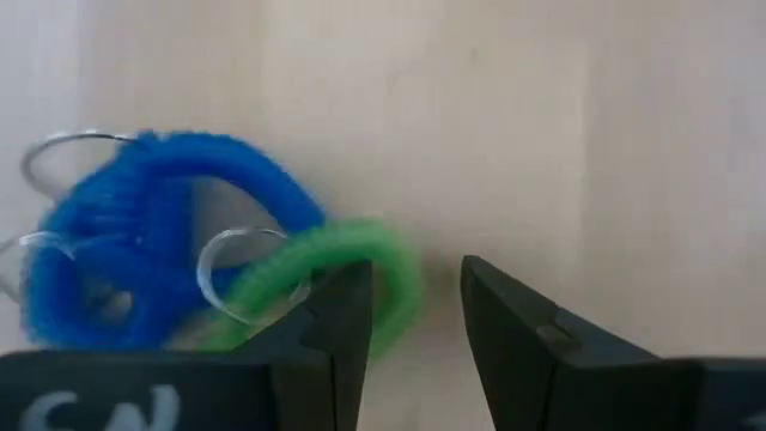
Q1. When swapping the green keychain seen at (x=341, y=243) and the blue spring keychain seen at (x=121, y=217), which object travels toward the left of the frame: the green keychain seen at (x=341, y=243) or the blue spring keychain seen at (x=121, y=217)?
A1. the green keychain

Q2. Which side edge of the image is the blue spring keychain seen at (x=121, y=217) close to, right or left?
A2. left

